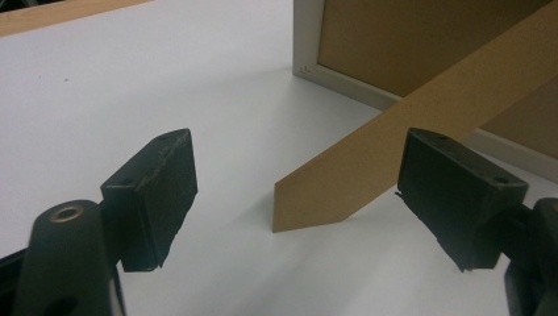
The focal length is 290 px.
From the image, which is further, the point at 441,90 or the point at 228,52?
the point at 228,52

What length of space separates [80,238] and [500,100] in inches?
8.15

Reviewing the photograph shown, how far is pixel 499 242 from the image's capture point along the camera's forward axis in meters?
0.07

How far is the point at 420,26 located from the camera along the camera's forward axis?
8.10 inches

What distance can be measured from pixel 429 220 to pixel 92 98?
25.0cm

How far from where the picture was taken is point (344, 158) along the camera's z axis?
15.7 centimetres

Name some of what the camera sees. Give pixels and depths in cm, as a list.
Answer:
- stand (395, 141): 16.2 cm

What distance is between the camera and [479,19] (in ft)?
0.61

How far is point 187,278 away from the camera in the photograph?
0.492 ft

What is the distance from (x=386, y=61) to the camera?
0.23 m

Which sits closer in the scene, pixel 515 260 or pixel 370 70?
pixel 515 260

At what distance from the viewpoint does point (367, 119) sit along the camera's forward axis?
0.25 m

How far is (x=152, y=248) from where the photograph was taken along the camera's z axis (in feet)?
0.24

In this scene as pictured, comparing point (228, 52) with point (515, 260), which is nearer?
point (515, 260)

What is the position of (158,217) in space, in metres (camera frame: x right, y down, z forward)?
(-0.032, 0.016, 0.077)

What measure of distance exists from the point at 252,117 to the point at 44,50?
20.6 cm

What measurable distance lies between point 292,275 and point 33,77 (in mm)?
262

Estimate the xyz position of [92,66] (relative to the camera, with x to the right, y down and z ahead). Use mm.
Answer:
(-166, -81, 253)
